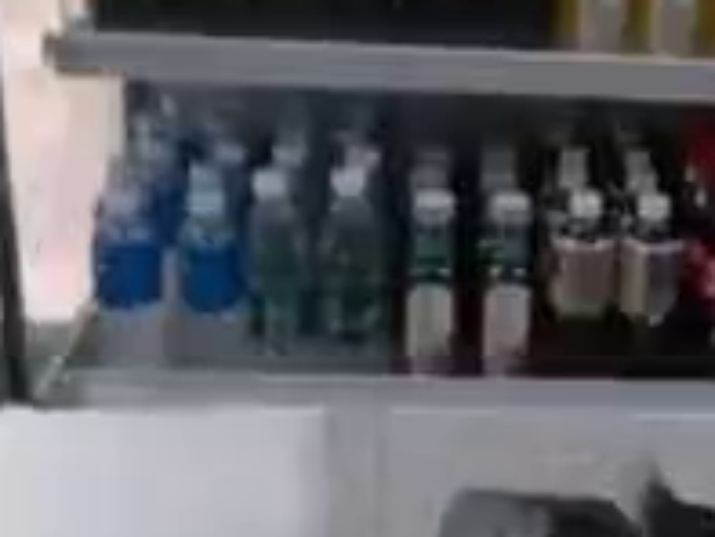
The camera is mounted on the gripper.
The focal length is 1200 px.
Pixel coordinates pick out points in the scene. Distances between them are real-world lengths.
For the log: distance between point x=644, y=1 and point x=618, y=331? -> About 332 millimetres.
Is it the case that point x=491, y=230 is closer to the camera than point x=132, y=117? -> Yes.
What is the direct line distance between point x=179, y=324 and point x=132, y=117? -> About 276 millimetres.
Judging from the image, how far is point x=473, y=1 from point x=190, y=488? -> About 815 millimetres.
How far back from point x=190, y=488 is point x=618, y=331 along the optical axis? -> About 833 millimetres.
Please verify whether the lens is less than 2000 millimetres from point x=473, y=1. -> Yes.
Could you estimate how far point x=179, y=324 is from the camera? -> About 1199 millimetres.
